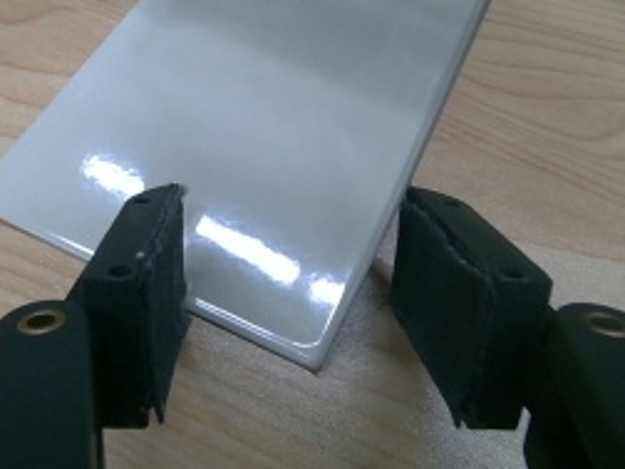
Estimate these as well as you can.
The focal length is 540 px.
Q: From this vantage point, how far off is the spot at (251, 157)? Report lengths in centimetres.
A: 12 centimetres
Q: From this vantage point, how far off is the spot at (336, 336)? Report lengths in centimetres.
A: 11 centimetres
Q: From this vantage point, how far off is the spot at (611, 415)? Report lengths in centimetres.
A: 6 centimetres
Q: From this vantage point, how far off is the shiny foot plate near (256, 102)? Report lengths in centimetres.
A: 13 centimetres
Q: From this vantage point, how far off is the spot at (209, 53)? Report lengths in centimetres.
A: 14 centimetres
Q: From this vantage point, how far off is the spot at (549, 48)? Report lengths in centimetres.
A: 15 centimetres
